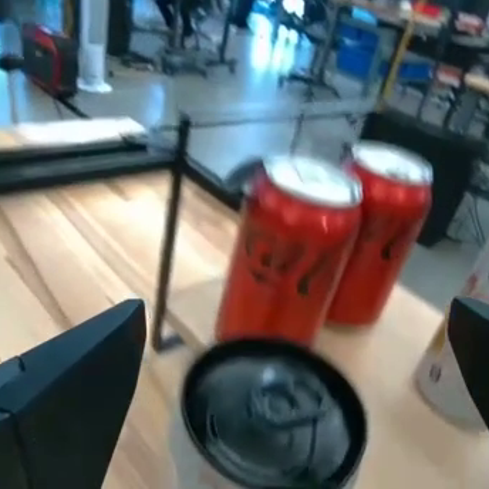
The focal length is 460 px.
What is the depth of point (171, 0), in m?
4.569
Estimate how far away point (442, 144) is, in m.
2.225
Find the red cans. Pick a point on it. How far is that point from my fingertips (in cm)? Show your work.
Where the fingertips would meet: at (304, 314), depth ≈ 10.9 cm
Red cans: at (327, 248), depth ≈ 24.0 cm
Forward = object depth − fingertip depth = 24.0 − 10.9 = 13.1 cm
Right of the fingertips ≈ 2.5 cm
Down from the fingertips ≈ -1.2 cm
Total distance = √(forward² + right² + down²) = √(13.1² + 2.5² + (-1.2)²) = 13.4 cm
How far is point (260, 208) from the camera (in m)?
0.239
